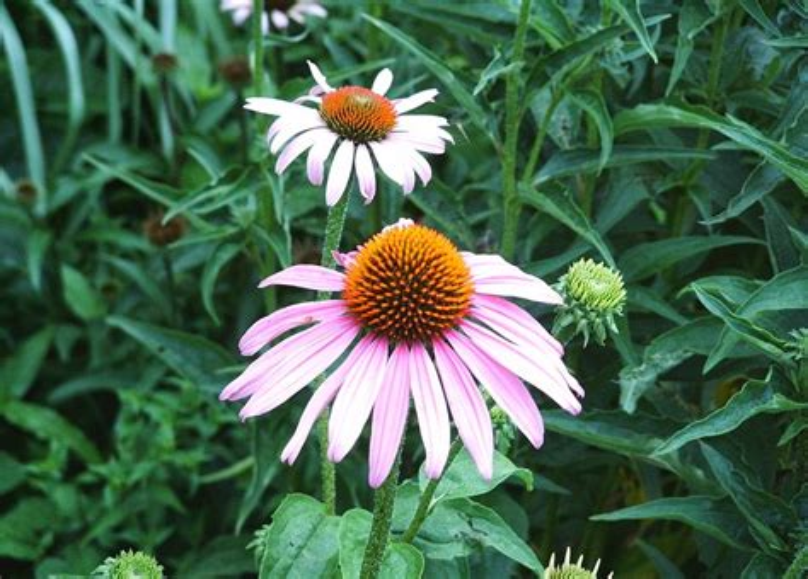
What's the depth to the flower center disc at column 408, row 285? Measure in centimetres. around 53.1 cm
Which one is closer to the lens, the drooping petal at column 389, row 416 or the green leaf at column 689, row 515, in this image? the drooping petal
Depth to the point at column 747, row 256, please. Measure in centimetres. around 82.0 cm
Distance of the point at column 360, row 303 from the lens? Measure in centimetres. around 53.1 cm
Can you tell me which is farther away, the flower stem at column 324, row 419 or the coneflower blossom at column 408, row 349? the flower stem
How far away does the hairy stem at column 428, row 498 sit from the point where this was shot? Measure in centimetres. around 55.3 cm
